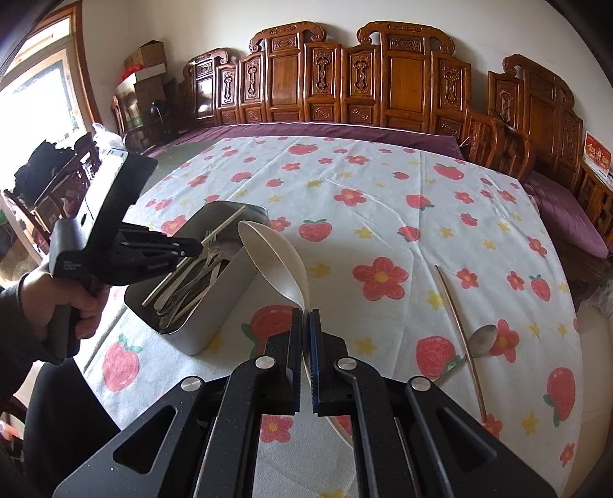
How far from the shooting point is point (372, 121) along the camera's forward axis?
1070mm

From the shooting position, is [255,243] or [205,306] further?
[205,306]

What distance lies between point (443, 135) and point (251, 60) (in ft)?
4.126

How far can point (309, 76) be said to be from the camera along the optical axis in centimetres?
105.1

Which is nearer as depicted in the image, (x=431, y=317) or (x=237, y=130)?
(x=431, y=317)

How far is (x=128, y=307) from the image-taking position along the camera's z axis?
21.7 centimetres

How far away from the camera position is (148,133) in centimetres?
133.8

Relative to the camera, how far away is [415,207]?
0.369 metres

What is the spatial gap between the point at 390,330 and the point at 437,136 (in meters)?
1.118

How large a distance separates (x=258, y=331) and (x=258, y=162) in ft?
1.498

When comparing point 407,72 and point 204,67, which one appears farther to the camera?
point 204,67

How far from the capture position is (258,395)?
0.066m

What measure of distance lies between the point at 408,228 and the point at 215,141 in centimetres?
78.1

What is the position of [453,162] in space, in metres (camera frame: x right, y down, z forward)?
(0.392, -0.256, 0.500)

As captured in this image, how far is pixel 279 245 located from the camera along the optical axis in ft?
0.466

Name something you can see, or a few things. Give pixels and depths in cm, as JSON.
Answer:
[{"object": "white spoon", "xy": [274, 261], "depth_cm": 15.1}, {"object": "metal spoon", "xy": [483, 339], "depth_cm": 18.8}, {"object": "tablecloth", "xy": [364, 192], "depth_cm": 41.3}]

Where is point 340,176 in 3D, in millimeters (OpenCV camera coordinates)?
(71, -170, 462)

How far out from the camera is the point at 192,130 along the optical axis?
5.055ft
